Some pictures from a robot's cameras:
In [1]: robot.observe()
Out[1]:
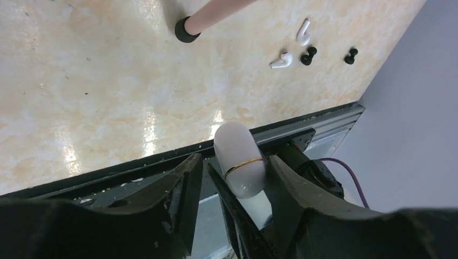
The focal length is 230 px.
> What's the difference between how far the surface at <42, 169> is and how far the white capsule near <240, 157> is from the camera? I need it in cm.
~9.3 cm
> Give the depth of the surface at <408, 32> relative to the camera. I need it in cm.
~50.6 cm
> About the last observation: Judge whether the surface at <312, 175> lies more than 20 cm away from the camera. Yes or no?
Yes
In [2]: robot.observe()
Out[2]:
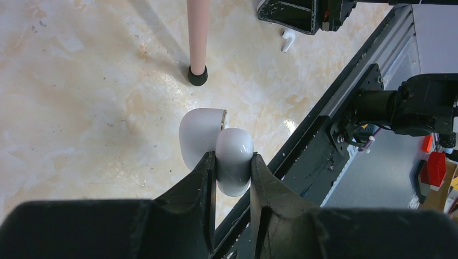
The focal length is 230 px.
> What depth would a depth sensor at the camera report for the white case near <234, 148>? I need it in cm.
~12.8 cm
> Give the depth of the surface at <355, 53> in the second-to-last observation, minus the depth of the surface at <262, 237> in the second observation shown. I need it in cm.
32.1 cm
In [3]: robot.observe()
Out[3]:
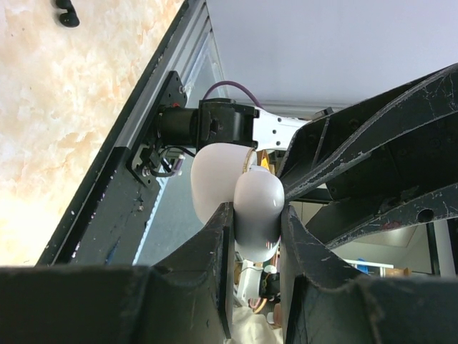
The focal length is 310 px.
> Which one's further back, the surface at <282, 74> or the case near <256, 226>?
The surface at <282, 74>
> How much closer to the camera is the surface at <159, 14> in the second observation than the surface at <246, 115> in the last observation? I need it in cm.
22.3 cm
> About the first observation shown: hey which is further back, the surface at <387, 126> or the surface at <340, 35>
The surface at <387, 126>
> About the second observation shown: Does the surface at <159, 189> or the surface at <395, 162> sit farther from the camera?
The surface at <395, 162>
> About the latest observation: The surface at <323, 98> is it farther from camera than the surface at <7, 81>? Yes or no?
Yes
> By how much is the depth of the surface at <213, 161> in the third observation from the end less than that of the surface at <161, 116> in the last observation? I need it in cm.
10.2 cm
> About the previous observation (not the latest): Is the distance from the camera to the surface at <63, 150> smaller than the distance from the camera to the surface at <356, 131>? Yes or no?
Yes
